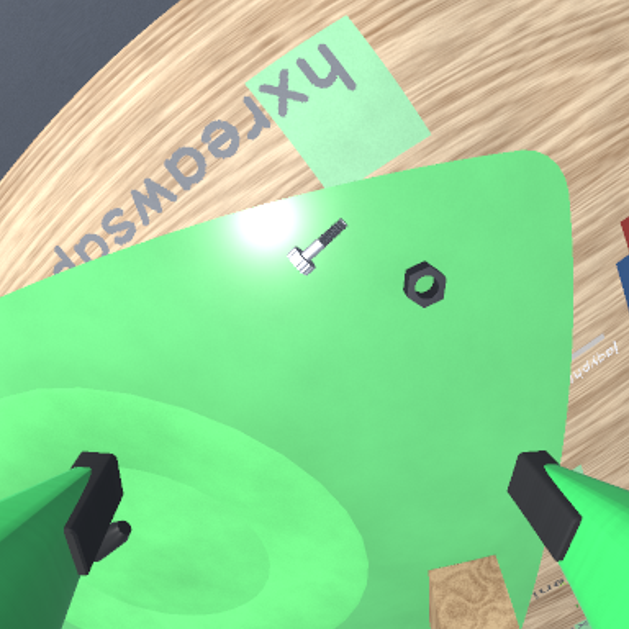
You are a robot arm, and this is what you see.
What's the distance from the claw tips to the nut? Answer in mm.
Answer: 82
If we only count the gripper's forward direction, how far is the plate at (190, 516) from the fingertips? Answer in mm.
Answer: 87
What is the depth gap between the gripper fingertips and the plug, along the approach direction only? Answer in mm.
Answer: 79
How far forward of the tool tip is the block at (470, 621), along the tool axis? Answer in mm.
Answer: 51
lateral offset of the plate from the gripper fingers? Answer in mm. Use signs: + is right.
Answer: -51
